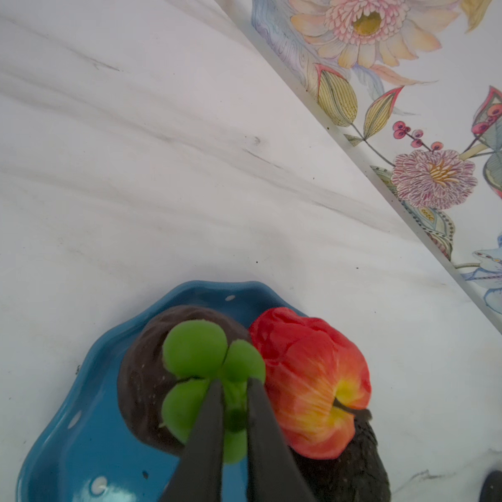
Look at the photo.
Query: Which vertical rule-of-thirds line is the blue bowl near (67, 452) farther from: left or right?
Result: right
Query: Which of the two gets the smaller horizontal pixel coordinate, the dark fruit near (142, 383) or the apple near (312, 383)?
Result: the dark fruit
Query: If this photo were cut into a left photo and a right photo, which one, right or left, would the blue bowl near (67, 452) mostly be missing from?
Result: right
